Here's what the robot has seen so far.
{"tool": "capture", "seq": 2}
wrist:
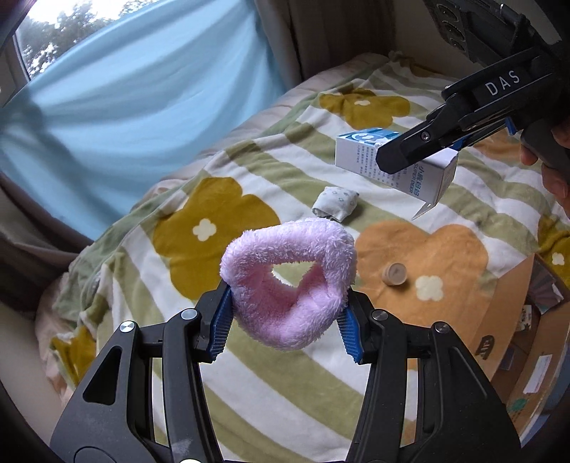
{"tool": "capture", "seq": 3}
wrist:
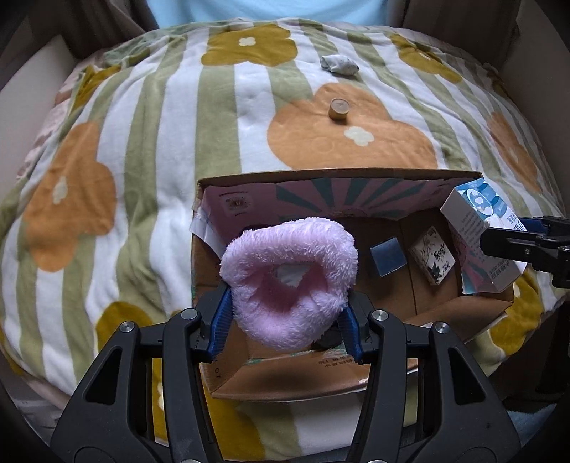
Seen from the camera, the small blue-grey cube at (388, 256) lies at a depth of 21.6 centimeters.
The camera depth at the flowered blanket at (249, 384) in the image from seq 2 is 23.8 centimeters.
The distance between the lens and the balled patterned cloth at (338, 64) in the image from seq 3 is 37.1 centimeters.
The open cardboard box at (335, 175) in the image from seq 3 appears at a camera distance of 17.9 centimeters.
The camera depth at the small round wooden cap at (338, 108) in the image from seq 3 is 32.5 centimeters.
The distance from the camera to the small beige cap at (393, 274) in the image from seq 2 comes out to 28.7 centimeters.
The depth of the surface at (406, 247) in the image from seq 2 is 32.6 centimeters.
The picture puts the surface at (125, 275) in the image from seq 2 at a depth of 39.1 centimeters.
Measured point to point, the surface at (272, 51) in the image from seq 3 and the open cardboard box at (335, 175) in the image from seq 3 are 45.0 centimeters apart.
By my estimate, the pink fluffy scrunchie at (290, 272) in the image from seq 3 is 23.6 centimeters from the camera.
